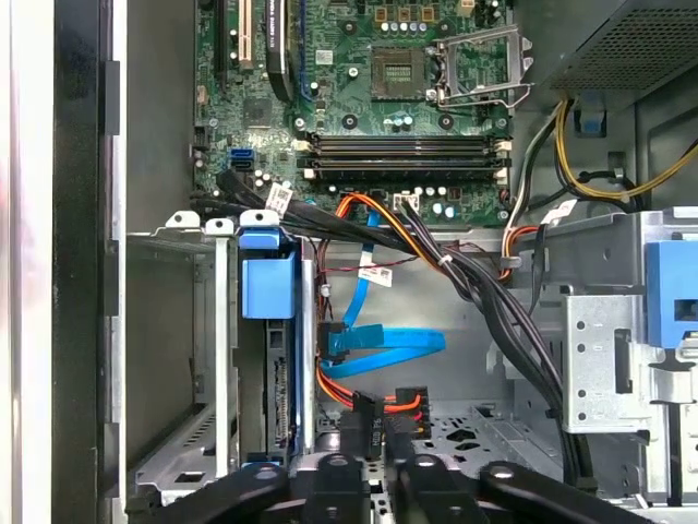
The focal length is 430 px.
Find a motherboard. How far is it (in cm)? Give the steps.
Pixel: (319, 95)
Opposite edges: (195, 112), (508, 112)
Size in pixels = 508 - 195 = 313 px
True size ≈ 24.3 cm
Distance from the camera = focal length × true size / size in pixels = 430 × 24.3 / 313 = 33.4 cm
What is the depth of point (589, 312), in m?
0.189
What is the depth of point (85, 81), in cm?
17.5
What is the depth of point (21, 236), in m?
0.350
